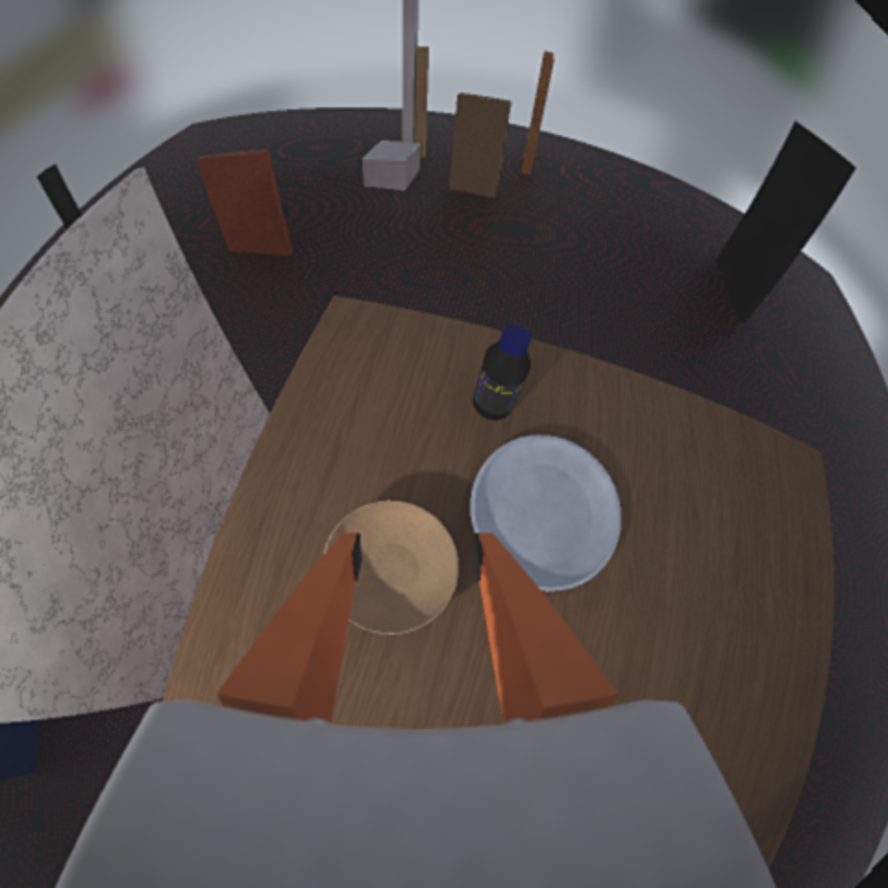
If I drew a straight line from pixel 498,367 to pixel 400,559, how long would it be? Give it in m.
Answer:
0.22
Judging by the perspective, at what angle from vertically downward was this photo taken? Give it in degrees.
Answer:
26
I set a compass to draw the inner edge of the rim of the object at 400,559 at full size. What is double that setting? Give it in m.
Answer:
0.13
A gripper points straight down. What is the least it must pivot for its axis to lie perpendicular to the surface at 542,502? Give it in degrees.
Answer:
0
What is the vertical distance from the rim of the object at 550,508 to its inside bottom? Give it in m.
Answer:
0.02
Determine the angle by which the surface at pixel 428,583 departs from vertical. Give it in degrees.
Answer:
59
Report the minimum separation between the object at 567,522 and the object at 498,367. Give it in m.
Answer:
0.04
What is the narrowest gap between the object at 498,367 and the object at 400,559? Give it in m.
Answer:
0.15
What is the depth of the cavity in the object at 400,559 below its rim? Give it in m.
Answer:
0.04
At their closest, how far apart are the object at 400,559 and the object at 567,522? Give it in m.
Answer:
0.03
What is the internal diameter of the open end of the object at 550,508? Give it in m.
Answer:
0.17
